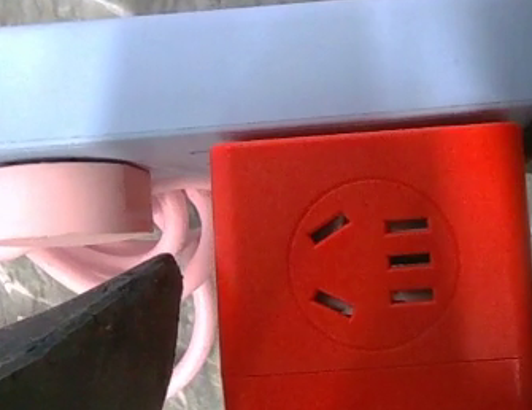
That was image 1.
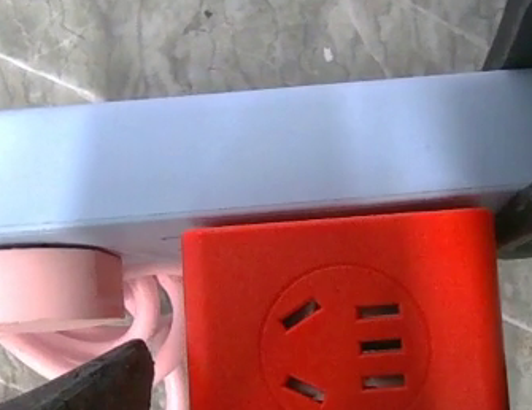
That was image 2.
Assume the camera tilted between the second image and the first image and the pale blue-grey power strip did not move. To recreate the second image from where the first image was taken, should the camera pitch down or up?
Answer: Up
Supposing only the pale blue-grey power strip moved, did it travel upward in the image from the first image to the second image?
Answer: No
